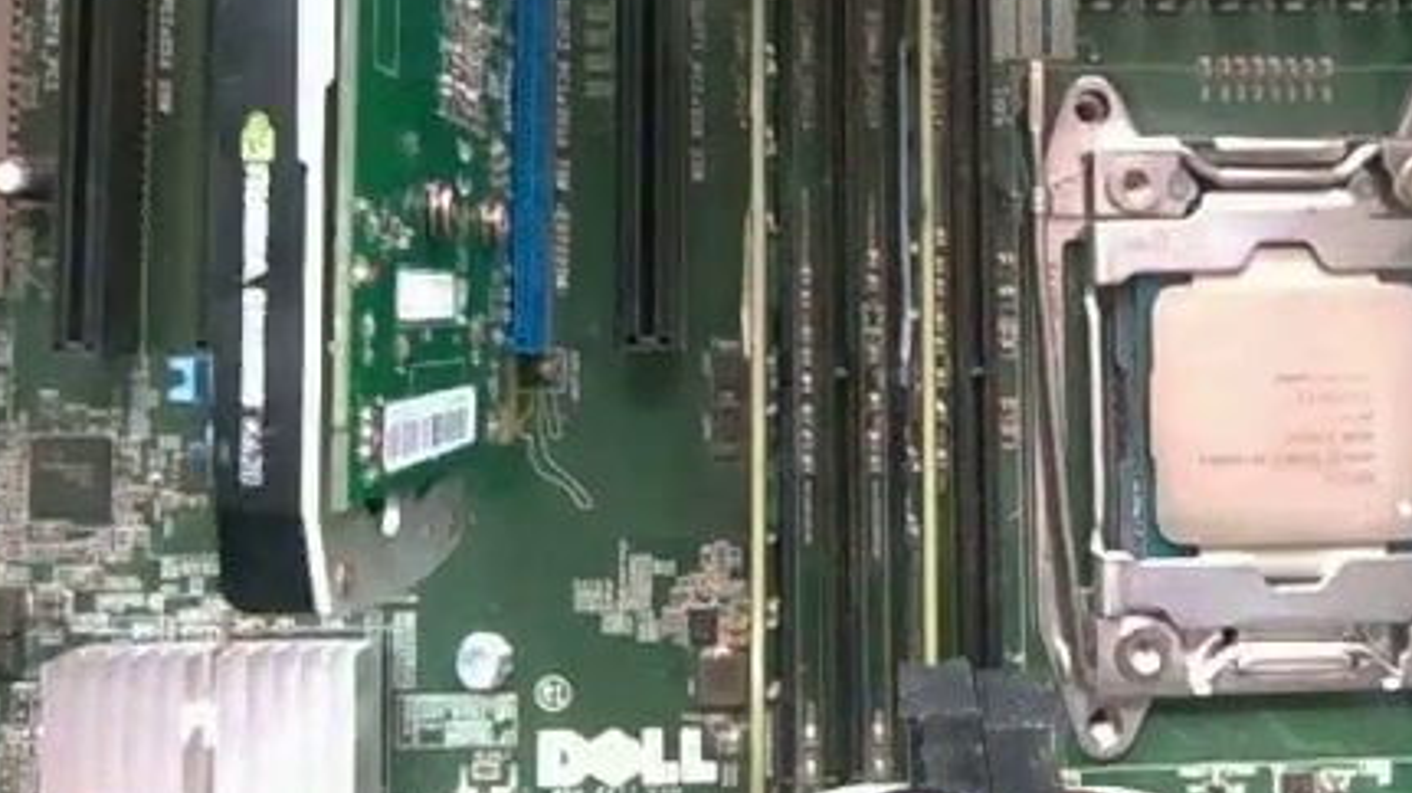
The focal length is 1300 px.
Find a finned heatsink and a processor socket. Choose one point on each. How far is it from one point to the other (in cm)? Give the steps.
Finned heatsink: at (204, 781), depth: about 18.0 cm
Processor socket: at (1292, 411), depth: about 19.4 cm
Gap across the image: about 16.4 cm
Depth gap = 19.4 - 18.0 = 1.4 cm
Distance = sqrt(gap across the image^2 + depth gap^2) = sqrt(16.4^2 + 1.4^2) = 16.5 cm
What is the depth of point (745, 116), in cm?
20.0
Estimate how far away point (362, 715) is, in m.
0.18
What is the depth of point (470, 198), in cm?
16.5
